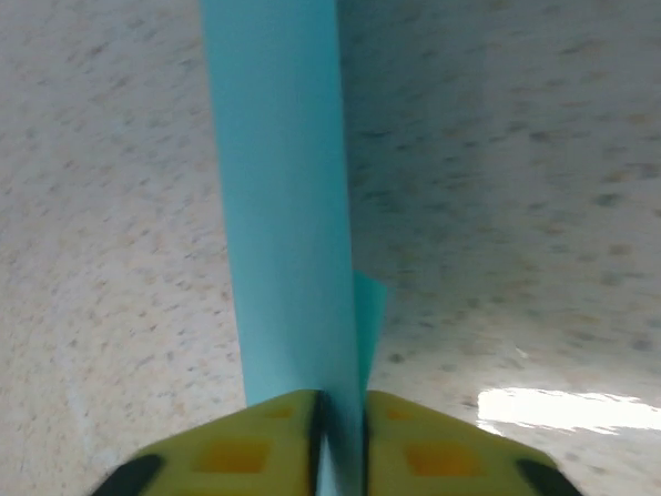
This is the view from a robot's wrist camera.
The blue paper at (284, 208) or the surface at (186, 117), farther from camera? The surface at (186, 117)
Work out how far the surface at (457, 81) is from the camera's viewpoint. In mm, please. 108 mm
farther from camera: the surface at (514, 226) than the surface at (24, 393)? True or false? False
Tell me the distance from the camera to the surface at (103, 93). In mm, please. 173 mm
How much is the distance from the surface at (24, 393) to the blue paper at (284, 208) in mm? 243 mm
Estimate the camera's range to the surface at (56, 94). In mm, please. 188 mm
Could you estimate how far the surface at (434, 134) is from the camera in mm? 113 mm
